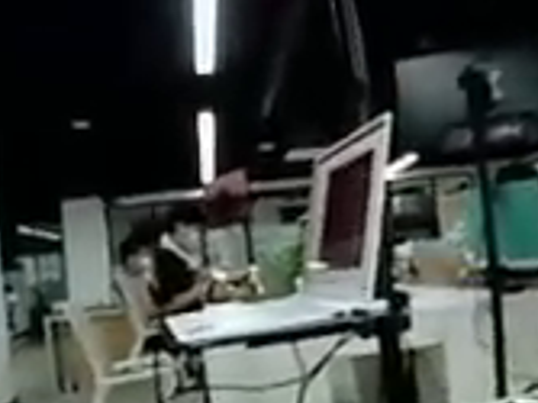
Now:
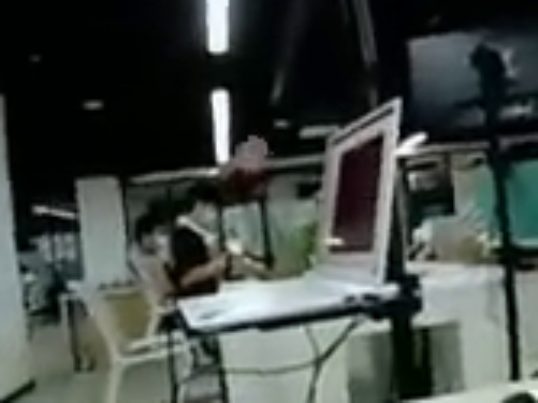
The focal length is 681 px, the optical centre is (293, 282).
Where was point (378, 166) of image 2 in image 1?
[367, 181]
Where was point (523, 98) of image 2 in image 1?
[511, 118]
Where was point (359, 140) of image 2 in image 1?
[347, 157]
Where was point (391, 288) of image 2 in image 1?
[380, 304]
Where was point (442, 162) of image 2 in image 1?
[428, 187]
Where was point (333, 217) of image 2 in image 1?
[320, 236]
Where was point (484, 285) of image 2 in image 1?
[470, 307]
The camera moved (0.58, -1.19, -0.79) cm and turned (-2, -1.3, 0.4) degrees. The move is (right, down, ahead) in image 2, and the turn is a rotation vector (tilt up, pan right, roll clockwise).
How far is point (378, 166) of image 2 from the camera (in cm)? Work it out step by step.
Same point in image 1: (367, 181)
Lens distortion: small
Corrected for the turn = (367, 181) rotated by (2, 1.3, -0.4) degrees = (382, 156)
Shift in y = 156 − 166 = -10 px
Pixels from centre = 156 − 282 = -126 px
Depth = (focal length × move down − pixels from centre × move ahead) / shift = (681 × (-1.19) − (-126) × (-0.79)) / (-10) = (-810.39 − 99.54) / (-10) = -909.93 / (-10) = 91.0 cm
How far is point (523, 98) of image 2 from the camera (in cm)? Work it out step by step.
Same point in image 1: (511, 118)
Lens distortion: too large to triangulate
Depth by eye ≈ 202.6 cm
